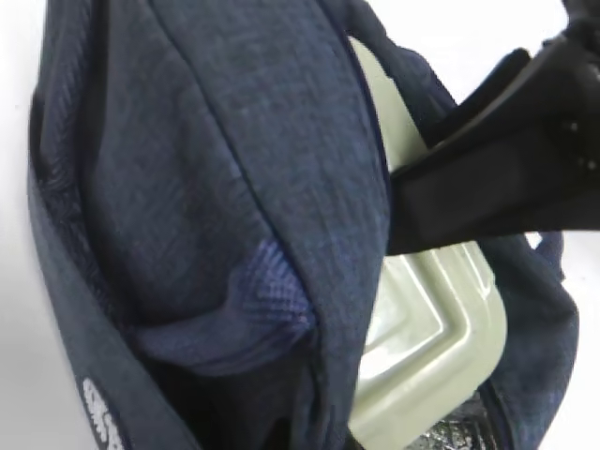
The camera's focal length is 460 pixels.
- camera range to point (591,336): 349 millimeters
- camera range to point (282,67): 112 millimeters
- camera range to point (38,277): 256 millimeters
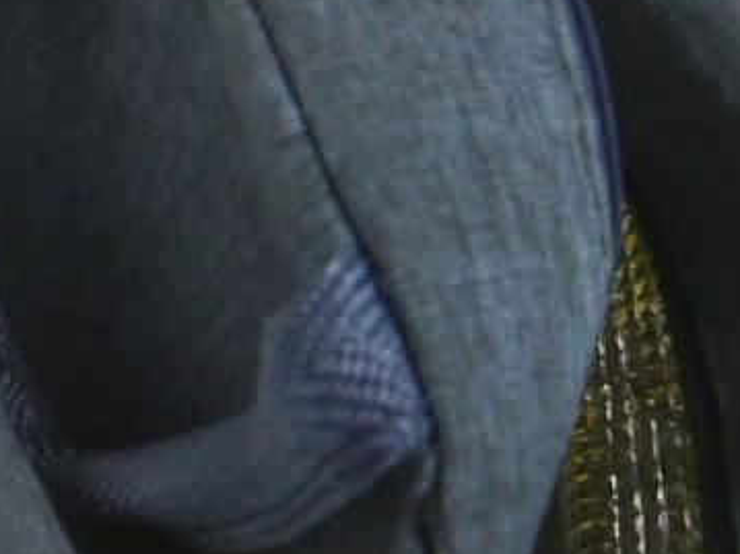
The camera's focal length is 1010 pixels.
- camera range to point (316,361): 102 millimeters
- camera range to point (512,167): 114 millimeters
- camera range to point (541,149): 117 millimeters
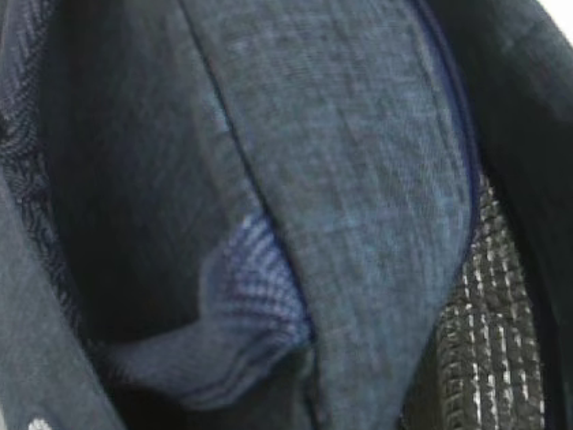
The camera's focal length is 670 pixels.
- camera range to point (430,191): 116 millimeters
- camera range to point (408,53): 123 millimeters
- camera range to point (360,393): 103 millimeters
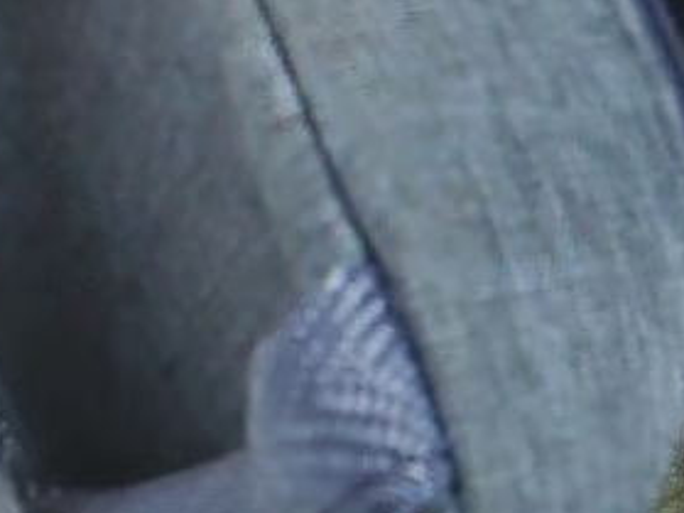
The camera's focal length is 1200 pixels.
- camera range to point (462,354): 95 millimeters
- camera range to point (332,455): 96 millimeters
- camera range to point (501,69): 103 millimeters
